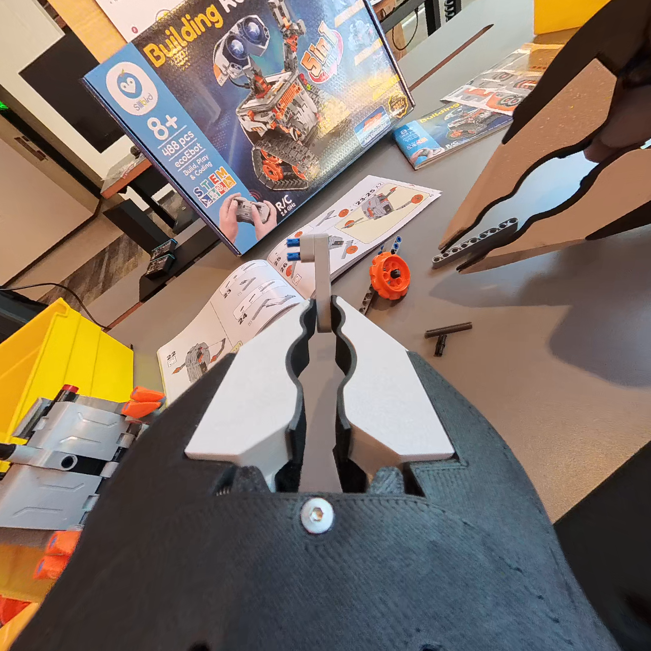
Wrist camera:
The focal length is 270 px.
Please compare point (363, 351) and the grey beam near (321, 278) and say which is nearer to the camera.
point (363, 351)
